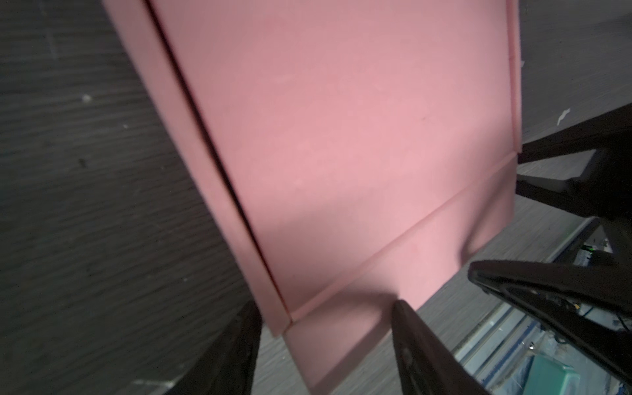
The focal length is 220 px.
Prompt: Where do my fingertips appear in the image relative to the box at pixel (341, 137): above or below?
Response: Below.

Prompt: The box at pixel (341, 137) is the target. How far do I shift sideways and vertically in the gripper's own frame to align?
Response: Right: 0.007 metres, then up: 0.070 metres.

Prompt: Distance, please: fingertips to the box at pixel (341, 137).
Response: 0.071 metres.

